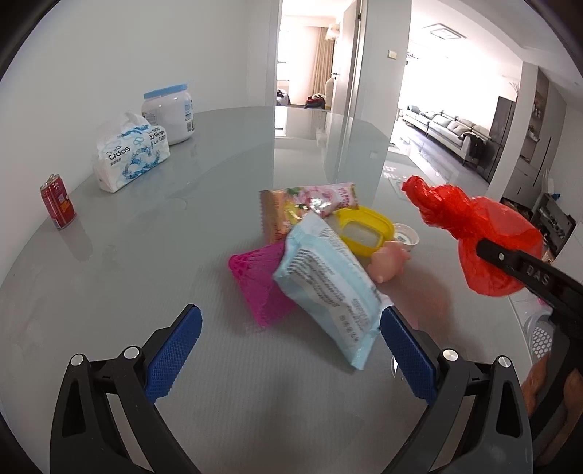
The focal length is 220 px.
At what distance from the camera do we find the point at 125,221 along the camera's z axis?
0.257 metres

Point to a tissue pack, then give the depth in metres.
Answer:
[131,157], 0.314 metres

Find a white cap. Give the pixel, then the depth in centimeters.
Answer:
[406, 237], 26.1 centimeters

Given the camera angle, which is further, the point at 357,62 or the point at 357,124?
the point at 357,62

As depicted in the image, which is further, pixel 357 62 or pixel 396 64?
pixel 357 62

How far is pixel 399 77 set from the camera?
1.495 metres

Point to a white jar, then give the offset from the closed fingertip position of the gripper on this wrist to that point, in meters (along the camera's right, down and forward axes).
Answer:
[169, 113], offset (-0.296, -0.352, 0.285)

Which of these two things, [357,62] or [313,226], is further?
[357,62]

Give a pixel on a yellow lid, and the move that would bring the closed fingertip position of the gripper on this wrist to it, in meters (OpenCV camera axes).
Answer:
(368, 230), offset (0.097, -0.052, 0.140)

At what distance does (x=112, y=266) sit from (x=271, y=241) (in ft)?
0.647

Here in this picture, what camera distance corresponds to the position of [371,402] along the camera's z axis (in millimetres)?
128

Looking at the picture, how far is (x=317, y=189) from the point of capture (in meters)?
0.199

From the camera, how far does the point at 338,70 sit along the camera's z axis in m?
2.155

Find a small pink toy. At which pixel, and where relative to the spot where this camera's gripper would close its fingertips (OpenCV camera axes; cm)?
(390, 263), offset (9.3, -1.7, 6.4)

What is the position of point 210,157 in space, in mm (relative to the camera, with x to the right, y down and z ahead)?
(-167, -177, 412)

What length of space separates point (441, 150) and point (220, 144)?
15.773ft

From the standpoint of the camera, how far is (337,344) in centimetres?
15.2

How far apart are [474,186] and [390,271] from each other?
3.634m

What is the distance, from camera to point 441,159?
3.079 m

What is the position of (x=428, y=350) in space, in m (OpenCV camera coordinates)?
(0.052, 0.040, 0.066)

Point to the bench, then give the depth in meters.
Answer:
[182, 255], 0.221 meters

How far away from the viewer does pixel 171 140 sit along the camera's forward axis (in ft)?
1.511

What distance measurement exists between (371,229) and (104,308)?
32.0 centimetres
